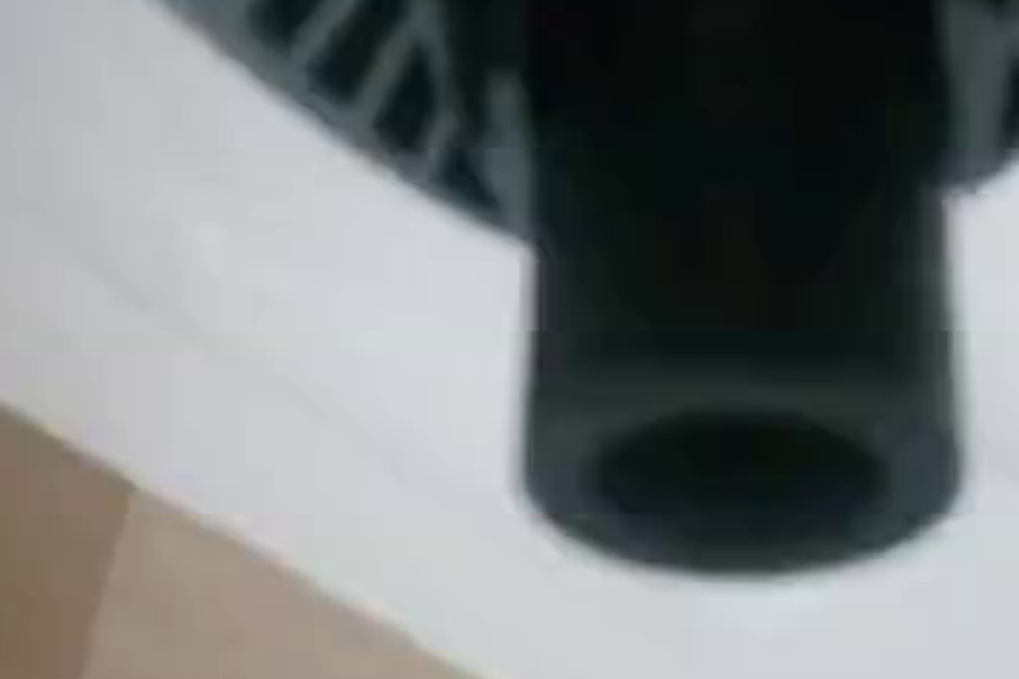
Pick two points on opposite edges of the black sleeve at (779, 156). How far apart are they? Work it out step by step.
Physical span ≈ 3.6 cm
Opposite edges: (535, 156), (946, 156)
Span in the image = 946 - 535 = 411 px
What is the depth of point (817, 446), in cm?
11.5
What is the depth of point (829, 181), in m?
0.103
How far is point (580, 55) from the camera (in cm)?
11.2
